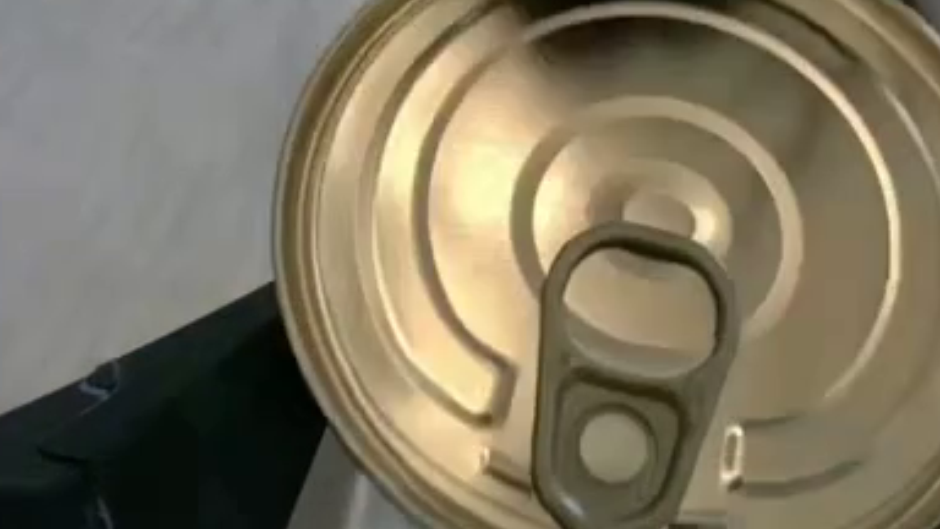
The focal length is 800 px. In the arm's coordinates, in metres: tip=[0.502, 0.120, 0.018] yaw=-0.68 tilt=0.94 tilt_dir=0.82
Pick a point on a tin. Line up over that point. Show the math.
Tin: pixel (649, 243)
Spot straight below the gripper: (665, 308)
Error right in the image ≈ -0.007 m
Error up in the image ≈ -0.006 m (measured parallel to the ground, though from here the point appears above the landing spot)
Image right, in the arm's axes = (cos(yaw), sin(yaw)) = (cos(-0.68), sin(-0.68)) = (0.778, -0.629)
Image up, in the arm's axes = (-sin(yaw), cos(yaw)) = (0.629, 0.778)
Move = error right × image right + error up × image up = -0.007 × (0.778, -0.629) + (-0.006) × (0.629, 0.778) = (-0.009, 0.000) m
Goal = tip + move = (0.502, 0.120) + (-0.009, 0.000) = (0.493, 0.120) m
Length of the move = √((-0.009)² + 0.000²) = 0.009 m
Already lined up (within 0.02 m)? 0.009 < 0.02, so yes
